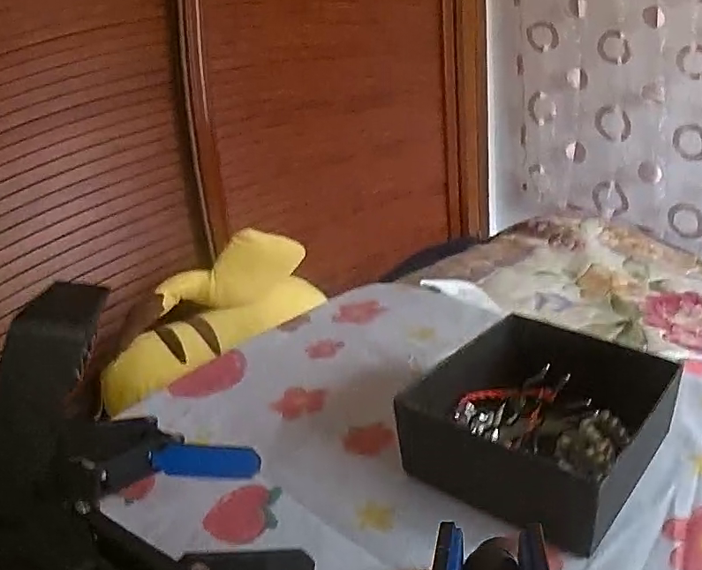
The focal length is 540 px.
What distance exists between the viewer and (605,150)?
1.985 m

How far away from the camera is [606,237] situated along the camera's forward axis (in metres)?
1.314

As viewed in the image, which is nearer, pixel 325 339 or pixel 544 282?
pixel 325 339

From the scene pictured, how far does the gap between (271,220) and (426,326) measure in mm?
646

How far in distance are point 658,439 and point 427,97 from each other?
46.25 inches

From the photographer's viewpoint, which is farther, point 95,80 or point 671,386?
point 95,80

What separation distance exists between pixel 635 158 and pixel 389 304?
1784 mm

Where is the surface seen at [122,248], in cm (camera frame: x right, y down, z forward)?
(-40.5, -8.1, 90.2)

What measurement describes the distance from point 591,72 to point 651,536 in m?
2.107

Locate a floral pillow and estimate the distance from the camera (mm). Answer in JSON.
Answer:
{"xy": [670, 288], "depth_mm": 1088}

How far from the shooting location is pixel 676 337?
890 mm

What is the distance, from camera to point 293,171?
1.085 metres

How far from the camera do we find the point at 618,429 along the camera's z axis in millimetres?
296

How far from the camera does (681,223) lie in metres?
1.832

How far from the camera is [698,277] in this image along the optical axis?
1.137 metres

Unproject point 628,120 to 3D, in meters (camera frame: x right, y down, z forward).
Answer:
(1.021, -0.696, 1.873)

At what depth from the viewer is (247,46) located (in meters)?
0.943

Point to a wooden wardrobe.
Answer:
[52, 77]

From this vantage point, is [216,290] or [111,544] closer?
[111,544]
